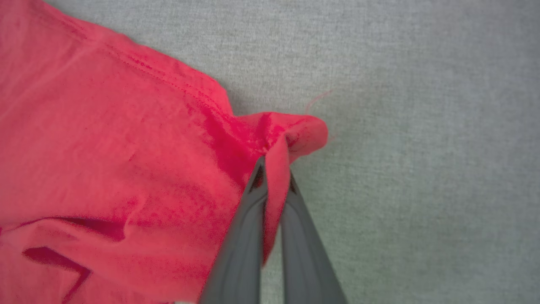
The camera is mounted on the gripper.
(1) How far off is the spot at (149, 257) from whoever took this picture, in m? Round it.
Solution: 0.13 meters
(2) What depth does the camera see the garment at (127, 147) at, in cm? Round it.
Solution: 13 centimeters
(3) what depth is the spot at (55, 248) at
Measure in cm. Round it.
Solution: 13 centimeters
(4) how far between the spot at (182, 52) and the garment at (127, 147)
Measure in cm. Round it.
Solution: 7 centimeters
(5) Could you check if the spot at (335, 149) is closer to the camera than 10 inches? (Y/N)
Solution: Y
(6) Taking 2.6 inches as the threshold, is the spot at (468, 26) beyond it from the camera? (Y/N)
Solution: Y
